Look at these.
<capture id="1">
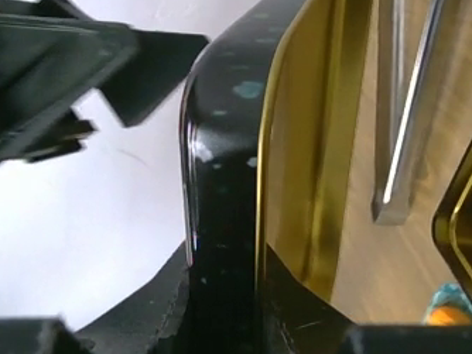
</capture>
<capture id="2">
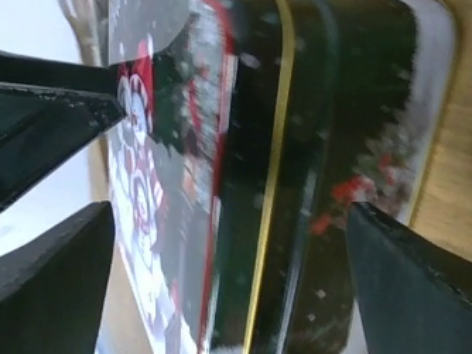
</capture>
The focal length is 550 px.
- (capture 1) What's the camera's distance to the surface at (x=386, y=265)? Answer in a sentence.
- From the lens, the surface at (x=386, y=265) is about 45.2 centimeters away.
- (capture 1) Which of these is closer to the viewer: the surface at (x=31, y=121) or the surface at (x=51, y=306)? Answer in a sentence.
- Between the surface at (x=31, y=121) and the surface at (x=51, y=306), the one closer to the camera is the surface at (x=31, y=121).
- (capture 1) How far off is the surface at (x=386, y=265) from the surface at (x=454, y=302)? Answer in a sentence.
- The distance from the surface at (x=454, y=302) to the surface at (x=386, y=265) is 12.5 centimeters.
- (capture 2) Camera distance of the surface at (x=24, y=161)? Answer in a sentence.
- Looking through the camera, the surface at (x=24, y=161) is about 24.1 centimeters away.
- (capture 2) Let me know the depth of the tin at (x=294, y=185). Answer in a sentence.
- The depth of the tin at (x=294, y=185) is 15.7 centimeters.
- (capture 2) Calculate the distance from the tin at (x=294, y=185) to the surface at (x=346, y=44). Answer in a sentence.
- The real-world distance between the tin at (x=294, y=185) and the surface at (x=346, y=44) is approximately 4.2 centimeters.
